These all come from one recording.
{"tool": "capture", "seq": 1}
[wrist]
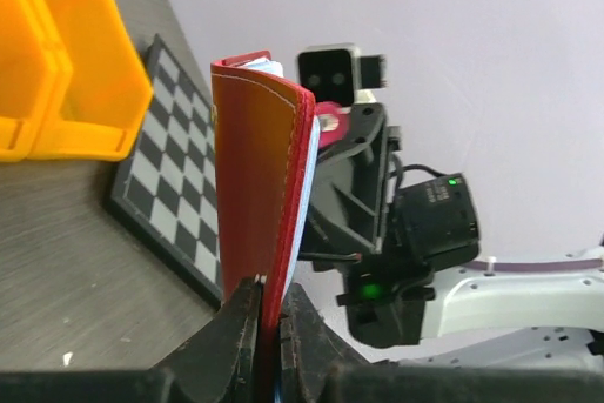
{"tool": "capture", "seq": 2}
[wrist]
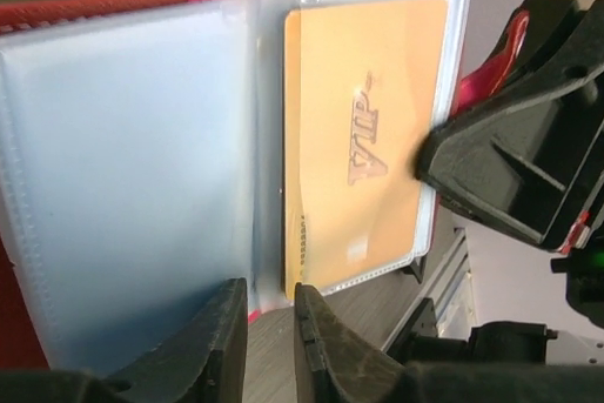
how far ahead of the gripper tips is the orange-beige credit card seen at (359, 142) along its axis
I'd say 28 mm.

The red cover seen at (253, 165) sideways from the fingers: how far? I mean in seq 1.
I'd say 3 mm to the left.

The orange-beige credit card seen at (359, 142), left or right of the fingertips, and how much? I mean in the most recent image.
27 mm to the right.

